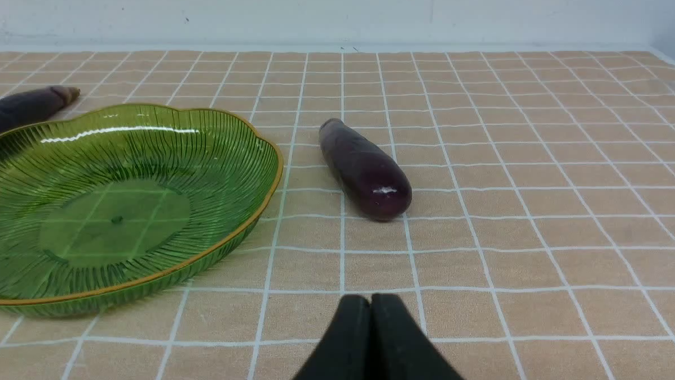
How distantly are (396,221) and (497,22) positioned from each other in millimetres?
463

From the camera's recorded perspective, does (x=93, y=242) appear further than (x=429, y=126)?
No

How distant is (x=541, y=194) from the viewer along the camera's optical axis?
1.340ft

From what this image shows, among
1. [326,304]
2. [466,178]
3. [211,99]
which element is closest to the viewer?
[326,304]

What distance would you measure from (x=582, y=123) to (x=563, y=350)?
0.312 m

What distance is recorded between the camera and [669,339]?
28.3 centimetres

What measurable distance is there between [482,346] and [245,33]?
59.1 centimetres

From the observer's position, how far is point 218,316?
305 mm

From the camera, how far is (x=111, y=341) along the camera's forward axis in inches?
11.49

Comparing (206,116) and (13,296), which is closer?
(13,296)

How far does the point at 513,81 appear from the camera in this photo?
2.019ft

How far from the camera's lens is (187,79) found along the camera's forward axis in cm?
63.3

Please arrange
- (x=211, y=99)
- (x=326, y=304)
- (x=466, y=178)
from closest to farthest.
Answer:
1. (x=326, y=304)
2. (x=466, y=178)
3. (x=211, y=99)

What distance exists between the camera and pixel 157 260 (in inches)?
13.67

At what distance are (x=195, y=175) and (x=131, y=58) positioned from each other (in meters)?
0.350

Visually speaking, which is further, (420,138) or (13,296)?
(420,138)

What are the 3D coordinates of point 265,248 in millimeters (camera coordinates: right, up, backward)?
(-50, -41, -355)

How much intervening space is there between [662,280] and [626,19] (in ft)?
1.715

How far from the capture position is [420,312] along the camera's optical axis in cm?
30.2

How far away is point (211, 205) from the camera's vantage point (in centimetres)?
39.9

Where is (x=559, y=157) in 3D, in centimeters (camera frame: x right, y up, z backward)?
(20.1, 3.0, -46.0)

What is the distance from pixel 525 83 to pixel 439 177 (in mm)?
252

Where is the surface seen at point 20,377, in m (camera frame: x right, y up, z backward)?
(-0.169, -0.100, -0.277)
